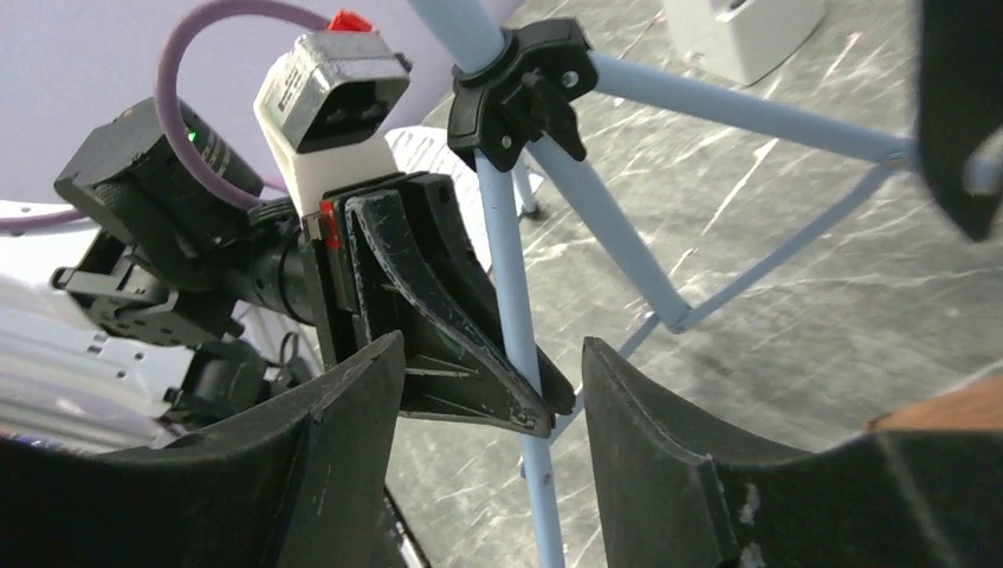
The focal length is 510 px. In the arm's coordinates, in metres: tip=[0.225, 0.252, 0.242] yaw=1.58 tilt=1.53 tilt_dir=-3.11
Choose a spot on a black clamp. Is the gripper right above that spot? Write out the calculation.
Black clamp: at (513, 97)
Where the gripper would land: (719, 511)
Error right in the picture: about 0.021 m, ignoring height (the point only appears left of the landing spot because of the viewpoint)
Error up in the picture: about 0.084 m
Picture right, in the arm's axes = (cos(yaw), sin(yaw)) = (cos(1.58), sin(1.58)) = (-0.009, 1.000)
Picture up, in the arm's axes = (-sin(yaw), cos(yaw)) = (-1.000, -0.009)
Move = error right * picture right + error up * picture up = 0.021 * (-0.009, 1.000) + 0.084 * (-1.000, -0.009) = (-0.084, 0.020) m
New position = tip + move = (0.225, 0.252) + (-0.084, 0.020) = (0.141, 0.272) m
Length of the move = sqrt((-0.084)^2 + 0.020^2) = 0.086 m
Lined up (within 0.02 m)? 0.086 >= 0.02, so no
